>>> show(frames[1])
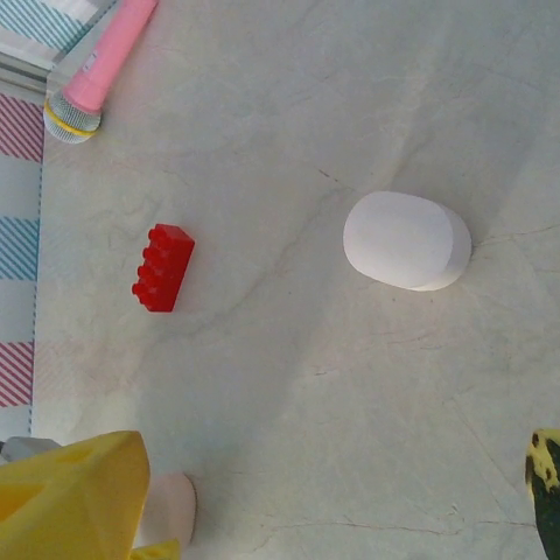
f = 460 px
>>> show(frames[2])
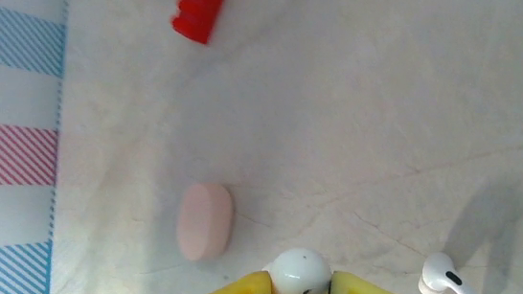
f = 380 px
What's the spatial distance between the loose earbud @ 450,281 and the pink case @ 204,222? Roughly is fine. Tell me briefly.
Somewhere around 17 centimeters.
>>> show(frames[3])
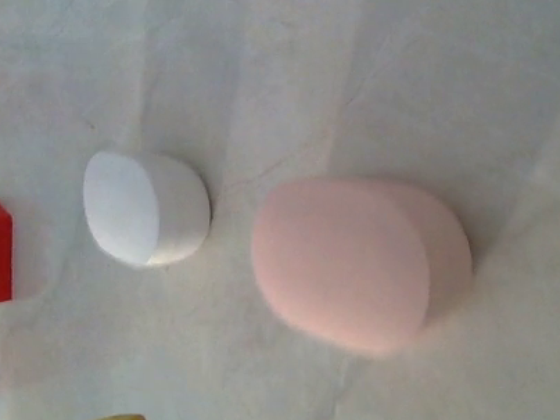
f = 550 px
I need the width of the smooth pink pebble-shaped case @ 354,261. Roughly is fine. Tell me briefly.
Close to 4 centimeters.
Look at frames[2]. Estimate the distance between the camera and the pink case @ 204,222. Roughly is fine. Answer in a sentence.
I'd estimate 28 centimeters.
